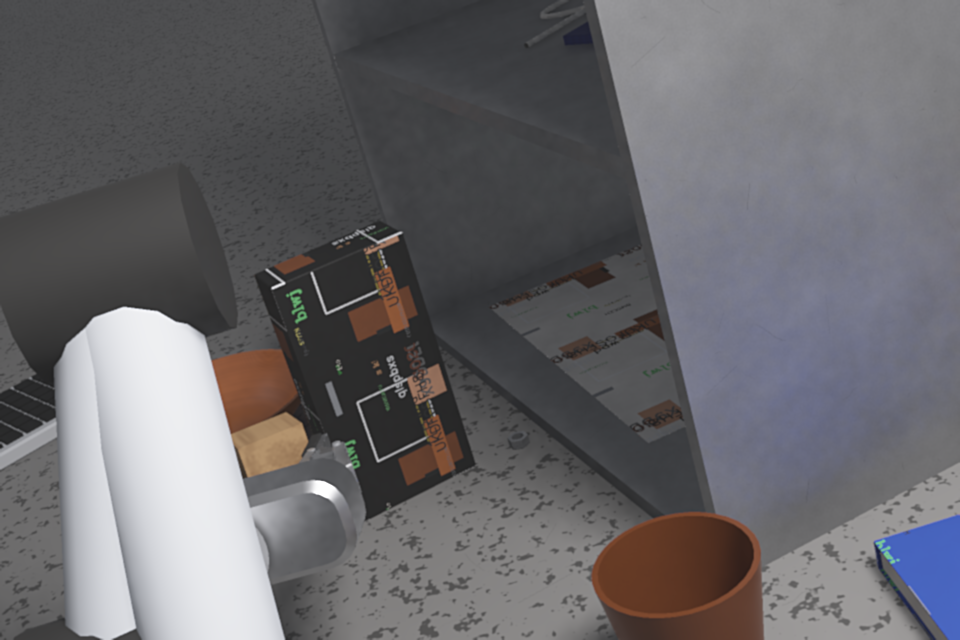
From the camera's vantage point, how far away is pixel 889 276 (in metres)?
0.71

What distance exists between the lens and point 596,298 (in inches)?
42.67

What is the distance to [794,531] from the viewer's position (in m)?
0.74

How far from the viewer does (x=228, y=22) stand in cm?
291.0

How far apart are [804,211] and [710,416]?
4.51 inches

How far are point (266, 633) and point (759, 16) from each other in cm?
36.1

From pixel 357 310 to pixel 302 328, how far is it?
37 mm

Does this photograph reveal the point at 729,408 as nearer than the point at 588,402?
Yes

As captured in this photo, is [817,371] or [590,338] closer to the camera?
[817,371]

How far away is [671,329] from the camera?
67.0cm

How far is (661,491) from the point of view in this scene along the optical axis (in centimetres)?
80.9

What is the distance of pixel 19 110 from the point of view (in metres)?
2.63

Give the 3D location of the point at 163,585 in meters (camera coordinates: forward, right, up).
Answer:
(0.506, -0.119, -0.100)

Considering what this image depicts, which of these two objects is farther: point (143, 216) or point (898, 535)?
point (898, 535)

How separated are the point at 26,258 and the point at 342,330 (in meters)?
0.34

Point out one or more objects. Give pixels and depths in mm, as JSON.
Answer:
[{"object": "nut", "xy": [518, 440], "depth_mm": 921}]

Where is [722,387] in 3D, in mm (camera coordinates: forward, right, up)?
(692, 124, -35)

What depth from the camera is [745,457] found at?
711 millimetres
